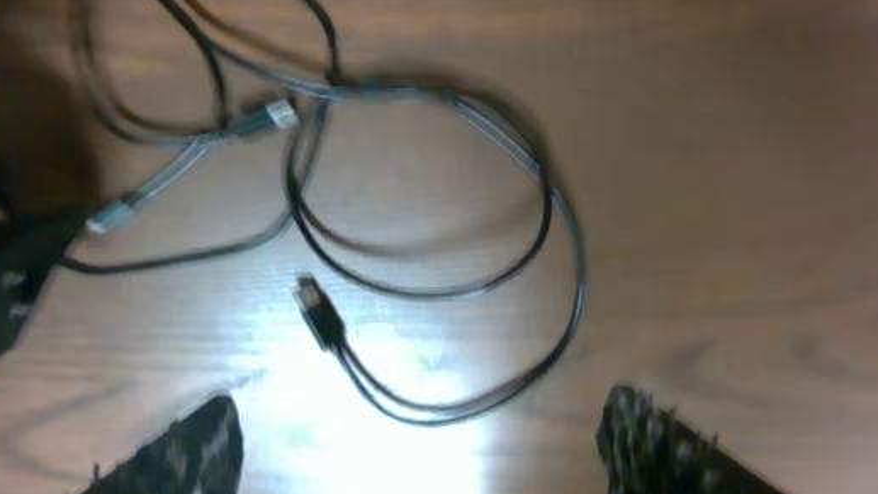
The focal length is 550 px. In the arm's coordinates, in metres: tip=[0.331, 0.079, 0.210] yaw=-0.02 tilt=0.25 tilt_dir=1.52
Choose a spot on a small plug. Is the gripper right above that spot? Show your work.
Small plug: at (318, 309)
Going straight down, the gripper lands at: (407, 238)
Error right in the image ≈ -0.051 m
Error up in the image ≈ -0.043 m
Image right, in the arm's axes = (cos(yaw), sin(yaw)) = (cos(-0.02), sin(-0.02)) = (1.000, -0.020)
Image up, in the arm's axes = (-sin(yaw), cos(yaw)) = (0.020, 1.000)
Move = error right * image right + error up * image up = -0.051 * (1.000, -0.020) + (-0.043) * (0.020, 1.000) = (-0.052, -0.042) m
Goal = tip + move = (0.331, 0.079) + (-0.052, -0.042) = (0.279, 0.037) m
Distance to move = sqrt((-0.052)^2 + (-0.042)^2) = 0.067 m
Lined up (within 0.02 m)? 0.067 >= 0.02, so no
